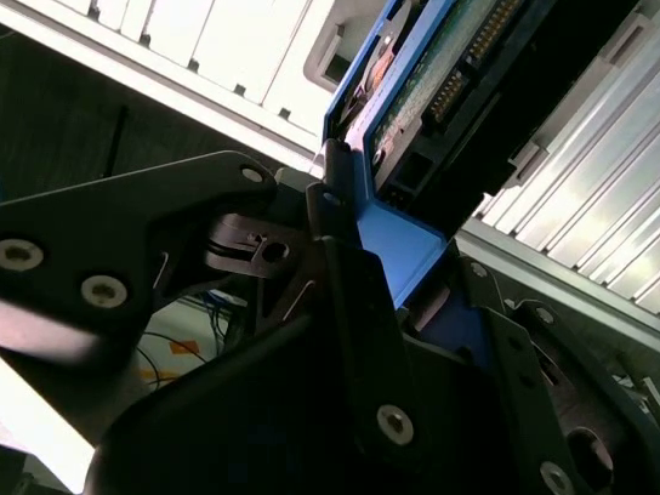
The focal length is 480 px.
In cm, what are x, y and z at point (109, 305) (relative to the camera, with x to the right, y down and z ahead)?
(-3.1, 0.8, 6.8)

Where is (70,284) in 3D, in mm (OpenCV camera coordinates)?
(-36, 5, 68)

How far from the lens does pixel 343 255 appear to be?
9.5 centimetres

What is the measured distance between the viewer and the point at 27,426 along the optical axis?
70 mm

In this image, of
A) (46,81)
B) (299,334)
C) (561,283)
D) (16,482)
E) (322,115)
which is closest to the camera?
(299,334)

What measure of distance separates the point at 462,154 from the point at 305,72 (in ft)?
0.915

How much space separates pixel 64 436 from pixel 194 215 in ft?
0.143

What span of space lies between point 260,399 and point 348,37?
1.098ft

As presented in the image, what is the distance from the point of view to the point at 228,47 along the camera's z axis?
0.367 metres

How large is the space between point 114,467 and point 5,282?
30mm

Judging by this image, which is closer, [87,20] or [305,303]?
[305,303]

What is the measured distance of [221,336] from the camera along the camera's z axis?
1.399 meters

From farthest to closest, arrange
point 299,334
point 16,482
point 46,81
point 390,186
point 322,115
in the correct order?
point 16,482 → point 46,81 → point 322,115 → point 390,186 → point 299,334

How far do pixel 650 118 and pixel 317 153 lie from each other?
0.279 meters

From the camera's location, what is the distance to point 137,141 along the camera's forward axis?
1.290m

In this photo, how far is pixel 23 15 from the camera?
1.174 ft

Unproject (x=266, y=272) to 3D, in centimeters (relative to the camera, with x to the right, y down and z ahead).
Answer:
(-1.5, 0.6, 11.3)

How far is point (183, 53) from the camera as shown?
0.370 meters

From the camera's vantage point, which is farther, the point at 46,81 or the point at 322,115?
the point at 46,81

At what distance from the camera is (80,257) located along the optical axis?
0.237ft

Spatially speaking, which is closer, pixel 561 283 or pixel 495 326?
pixel 495 326

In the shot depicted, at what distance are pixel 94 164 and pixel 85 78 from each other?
0.784 ft

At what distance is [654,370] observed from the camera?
5.512ft
